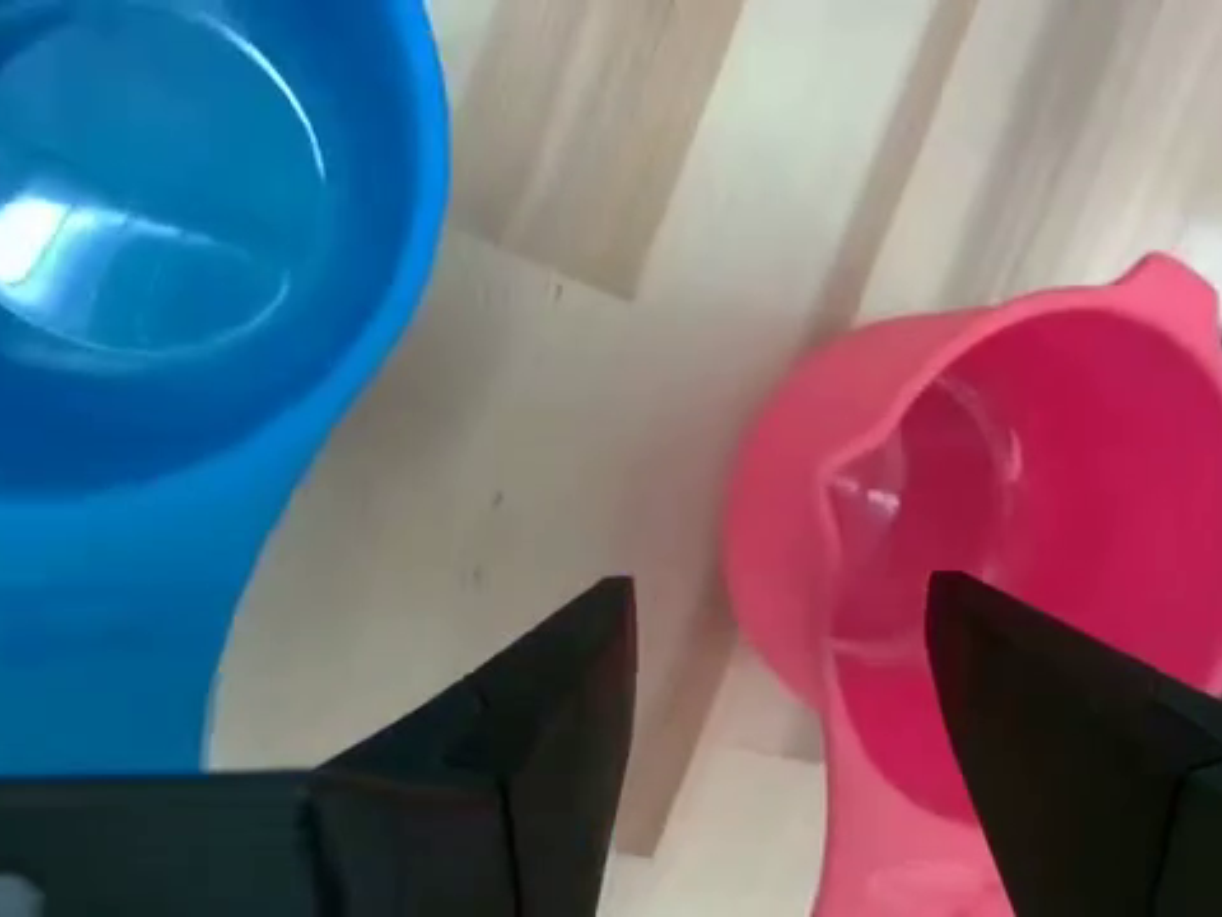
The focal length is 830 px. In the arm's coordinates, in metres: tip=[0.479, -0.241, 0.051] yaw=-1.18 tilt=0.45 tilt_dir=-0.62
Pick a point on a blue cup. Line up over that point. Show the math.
Blue cup: at (169, 156)
Spot straight below the gripper: (781, 611)
Error right in the image: about -0.075 m
Error up in the image: about 0.063 m
Image right, in the arm's axes = (cos(yaw), sin(yaw)) = (cos(-1.18), sin(-1.18)) = (0.381, -0.925)
Image up, in the arm's axes = (-sin(yaw), cos(yaw)) = (0.925, 0.381)
Move = error right * image right + error up * image up = -0.075 * (0.381, -0.925) + 0.063 * (0.925, 0.381) = (0.030, 0.093) m
New position = tip + move = (0.479, -0.241) + (0.030, 0.093) = (0.509, -0.148) m
Distance to move = sqrt(0.030^2 + 0.093^2) = 0.098 m
Lined up to begin with (within 0.02 m)? 0.098 >= 0.02, so no
